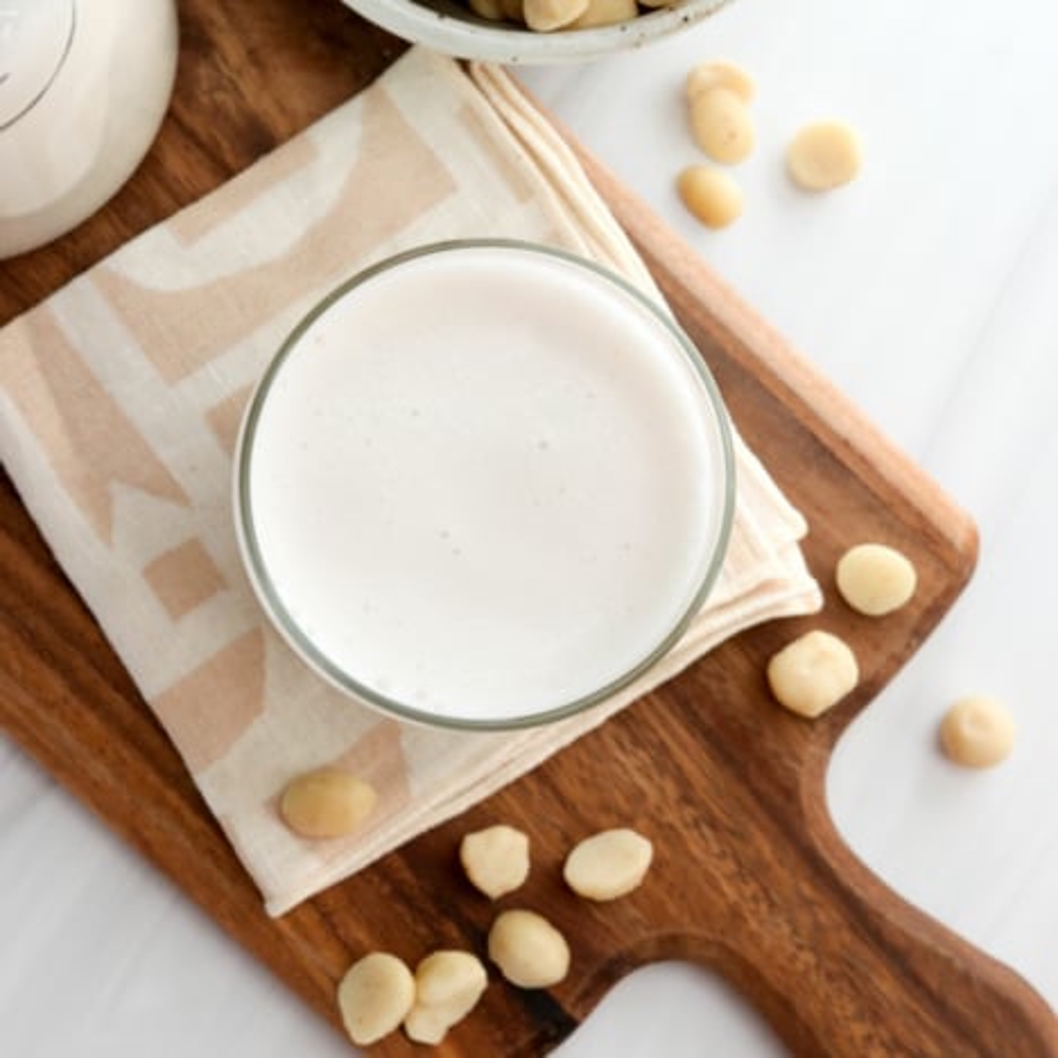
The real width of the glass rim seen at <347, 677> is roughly 8.7 centimeters.
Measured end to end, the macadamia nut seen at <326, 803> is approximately 1.8 centimeters.
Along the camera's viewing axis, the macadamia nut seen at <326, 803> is 49.9 centimeters out.
